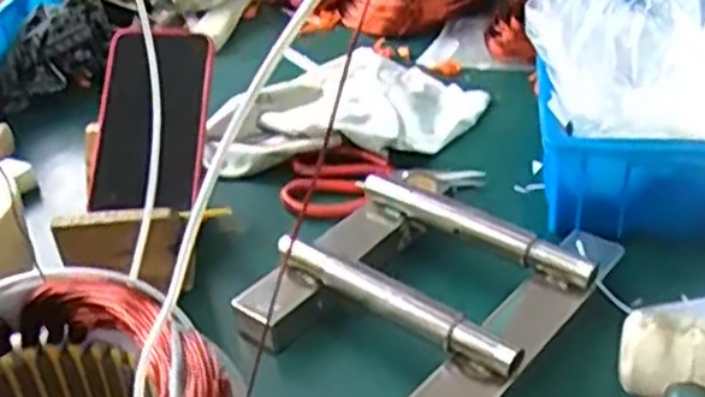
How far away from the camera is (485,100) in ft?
2.510

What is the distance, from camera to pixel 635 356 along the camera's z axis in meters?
0.451

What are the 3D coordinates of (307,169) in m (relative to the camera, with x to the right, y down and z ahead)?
(-0.038, -0.025, 0.690)

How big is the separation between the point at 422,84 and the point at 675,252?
0.295 m

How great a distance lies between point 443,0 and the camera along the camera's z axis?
36.67 inches

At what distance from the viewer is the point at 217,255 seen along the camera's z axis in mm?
603

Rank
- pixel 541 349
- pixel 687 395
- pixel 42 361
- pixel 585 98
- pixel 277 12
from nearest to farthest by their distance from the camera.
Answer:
pixel 42 361 → pixel 687 395 → pixel 541 349 → pixel 585 98 → pixel 277 12

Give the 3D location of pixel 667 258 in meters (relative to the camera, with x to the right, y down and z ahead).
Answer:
(0.223, 0.042, 0.585)

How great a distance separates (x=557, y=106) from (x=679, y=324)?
192mm

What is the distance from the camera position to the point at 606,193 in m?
0.569

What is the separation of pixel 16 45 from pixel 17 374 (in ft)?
1.760

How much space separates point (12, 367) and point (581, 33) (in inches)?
18.25

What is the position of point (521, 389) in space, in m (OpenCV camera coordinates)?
(0.098, 0.111, 0.479)

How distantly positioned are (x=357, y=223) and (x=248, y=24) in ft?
1.581

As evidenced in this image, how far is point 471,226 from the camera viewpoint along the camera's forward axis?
550 mm

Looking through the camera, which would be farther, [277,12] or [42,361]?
[277,12]

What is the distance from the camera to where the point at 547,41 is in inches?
23.80

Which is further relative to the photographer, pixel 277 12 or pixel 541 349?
pixel 277 12

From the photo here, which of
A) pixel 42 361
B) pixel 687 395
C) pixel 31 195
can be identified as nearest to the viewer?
pixel 42 361

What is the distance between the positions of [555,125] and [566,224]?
0.238ft

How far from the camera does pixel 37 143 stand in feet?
2.495

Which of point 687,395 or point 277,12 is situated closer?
point 687,395

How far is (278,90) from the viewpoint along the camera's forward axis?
773mm
